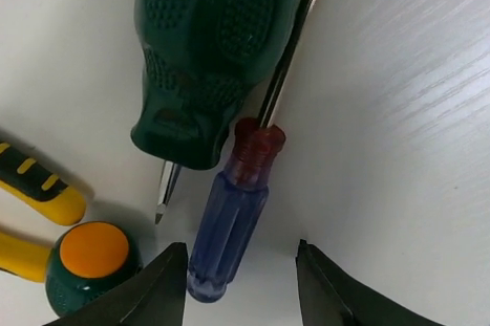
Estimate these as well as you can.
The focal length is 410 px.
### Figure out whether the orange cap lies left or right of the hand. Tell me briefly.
The orange cap? left.

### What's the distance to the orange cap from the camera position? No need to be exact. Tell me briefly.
I'd say 5 in.

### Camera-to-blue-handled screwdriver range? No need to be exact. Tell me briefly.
Around 5 in.

